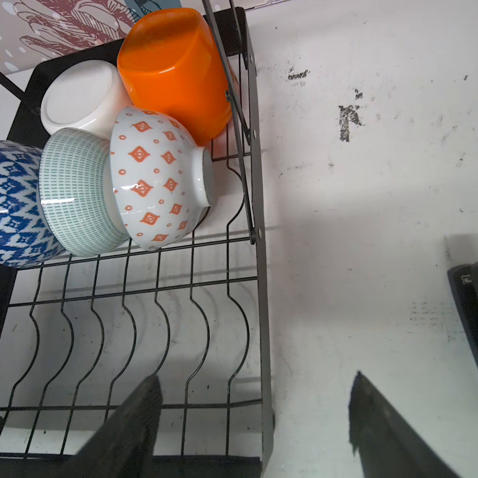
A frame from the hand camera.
[request] Give the two-axis move, ignoring depth, that centers the gripper on the orange plastic bowl at [170, 63]. (Unit: meters)
[reply] 0.072 m to the left and 0.107 m up
[request] In the end effector's frame, what is the left/right and up/down move toward the white bowl at [85, 96], in meters?
[reply] 0.180 m to the left and 0.082 m up
[request] Check the distance from my fingertips to the orange-and-white patterned bowl at [162, 171]. (Unit: meters)
[reply] 0.153 m
[request] What advance is still needed to bring the fingertips level with the white bowl at [85, 96], in meters?
[reply] 0.264 m
[request] How much should the hand move up or down, in its own frame, to line up with the blue bowl at [0, 210], in meters?
[reply] 0.006 m up
[request] To get my fingers lined up with the blue bowl at [0, 210], which way and how far do I move sideways, in meters?
[reply] 0.206 m to the left
